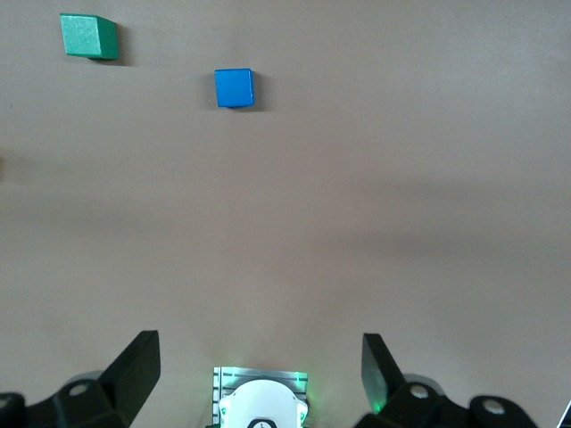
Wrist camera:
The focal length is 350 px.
**Question:** What's the camera's distance to the point at (162, 404)?
**Answer:** About 74.3 centimeters

**Question:** What's the camera's distance to the point at (141, 17)?
**Answer:** About 48.9 centimeters

**Question:** What's the camera's distance to the point at (223, 306)?
**Answer:** About 65.6 centimeters

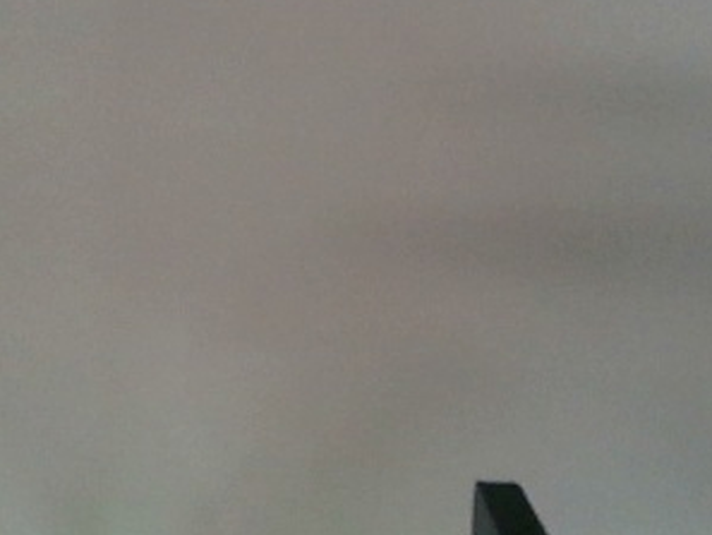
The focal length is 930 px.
**Question:** What's the camera's distance to the point at (437, 478)?
**Answer:** About 70.7 centimeters

**Question:** What's the camera's distance to the point at (569, 219)?
**Answer:** About 62.3 centimeters

**Question:** What's the camera's distance to the point at (1, 500)?
**Answer:** About 68.6 centimeters

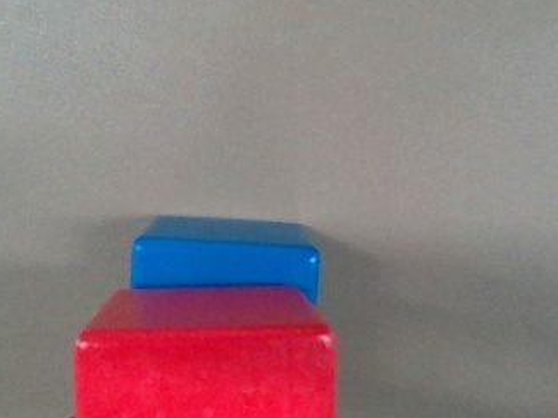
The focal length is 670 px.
**Question:** What's the camera's distance to the point at (340, 410)?
**Answer:** About 23.1 centimeters

**Question:** What's the camera's distance to the point at (538, 301)?
**Answer:** About 22.9 centimeters

**Question:** What's the camera's distance to the point at (71, 184)?
**Answer:** About 21.8 centimeters

